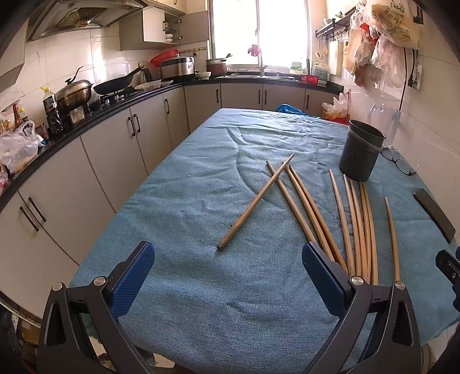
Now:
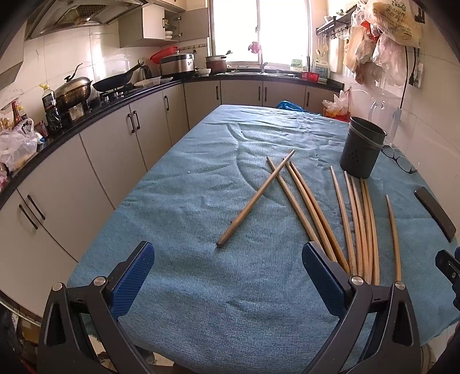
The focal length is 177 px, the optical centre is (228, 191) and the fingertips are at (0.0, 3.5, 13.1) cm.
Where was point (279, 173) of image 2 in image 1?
[279, 177]
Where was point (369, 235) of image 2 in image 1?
[368, 237]
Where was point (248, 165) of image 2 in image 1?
[248, 169]
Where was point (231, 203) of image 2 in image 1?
[231, 207]
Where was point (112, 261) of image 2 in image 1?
[114, 263]
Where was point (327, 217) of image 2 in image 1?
[326, 220]
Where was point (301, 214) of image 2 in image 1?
[300, 217]
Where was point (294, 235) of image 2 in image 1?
[293, 238]
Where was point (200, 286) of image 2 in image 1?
[201, 288]
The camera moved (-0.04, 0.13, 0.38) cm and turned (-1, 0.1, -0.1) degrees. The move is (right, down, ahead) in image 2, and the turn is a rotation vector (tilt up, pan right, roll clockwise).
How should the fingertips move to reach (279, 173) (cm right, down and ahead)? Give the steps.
Same point in image 1: (279, 177)
Lens distortion: small
Corrected for the turn = (279, 177) rotated by (1, -0.1, 0.1) degrees = (279, 174)
Disparity in y = 174 − 173 = 1 px, too small to triangulate
Depth by eye ≈ 28.2 cm
Right of the camera ≈ 8.4 cm
Down from the camera ≈ -3.0 cm
From the fingertips = (right, down, depth) − fingertips = (8.4, -3.0, 28.2) − (0.0, 3.5, 13.1) = (8.4, -6.5, 15.1) cm
Between the fingers? no
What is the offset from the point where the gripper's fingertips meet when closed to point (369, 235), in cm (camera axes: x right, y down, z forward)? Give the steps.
Same point in image 1: (368, 237)
Lens distortion: too large to triangulate
Depth by eye ≈ 17.1 cm
Right of the camera ≈ 18.3 cm
Down from the camera ≈ 5.7 cm
From the fingertips = (right, down, depth) − fingertips = (18.3, 5.7, 17.1) − (0.0, 3.5, 13.1) = (18.3, 2.2, 4.0) cm
Between the fingers? no
